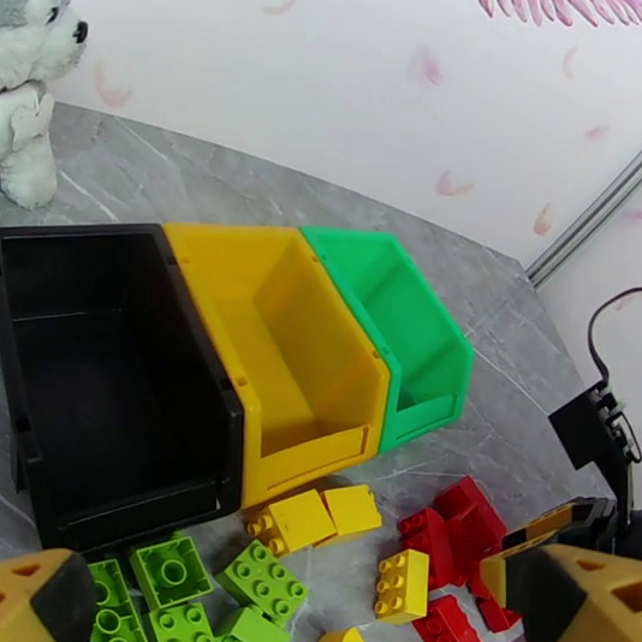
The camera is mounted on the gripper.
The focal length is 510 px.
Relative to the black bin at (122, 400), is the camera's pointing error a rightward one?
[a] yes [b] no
a
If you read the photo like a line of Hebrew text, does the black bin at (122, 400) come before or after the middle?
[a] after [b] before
a
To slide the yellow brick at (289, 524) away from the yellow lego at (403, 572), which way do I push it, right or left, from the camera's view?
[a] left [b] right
a
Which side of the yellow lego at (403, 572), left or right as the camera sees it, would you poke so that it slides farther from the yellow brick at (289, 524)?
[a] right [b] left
b
